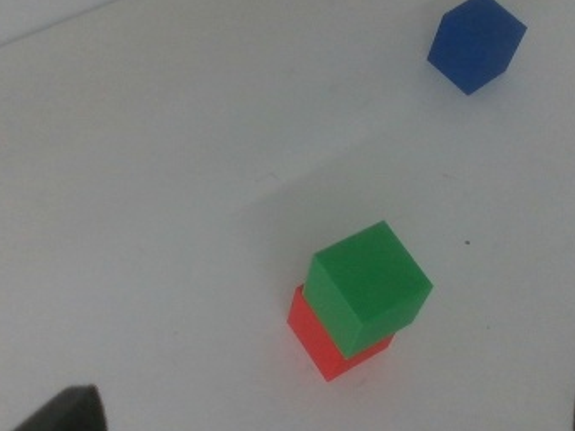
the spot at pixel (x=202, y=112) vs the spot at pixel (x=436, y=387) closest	spot at pixel (x=436, y=387)
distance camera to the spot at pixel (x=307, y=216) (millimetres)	568
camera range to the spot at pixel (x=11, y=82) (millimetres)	615
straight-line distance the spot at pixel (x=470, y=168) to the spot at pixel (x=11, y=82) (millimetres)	365
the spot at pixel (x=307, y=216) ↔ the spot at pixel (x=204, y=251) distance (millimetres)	81
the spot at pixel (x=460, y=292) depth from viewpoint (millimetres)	540
